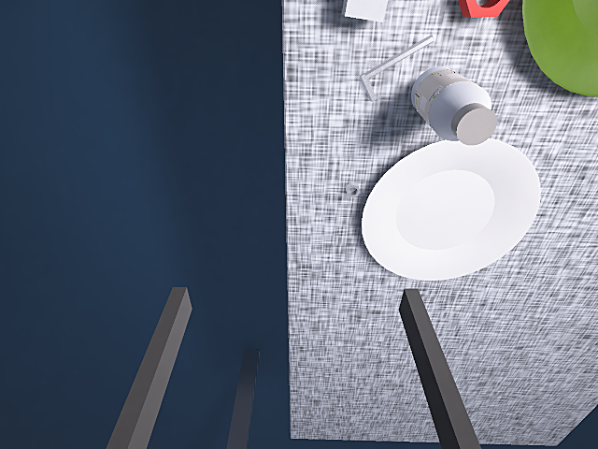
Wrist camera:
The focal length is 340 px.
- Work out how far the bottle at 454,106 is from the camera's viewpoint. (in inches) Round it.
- The scene depth at the bottle at 454,106 is 11 inches.
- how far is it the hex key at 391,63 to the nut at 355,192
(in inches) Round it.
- The actual distance between the hex key at 391,63 and the nut at 355,192 is close to 6 inches.
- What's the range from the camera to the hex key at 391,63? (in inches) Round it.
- Seen from the camera, the hex key at 391,63 lies at a depth of 13 inches.
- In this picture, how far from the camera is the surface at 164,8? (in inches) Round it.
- From the viewpoint of this photo, the surface at 164,8 is 42 inches away.
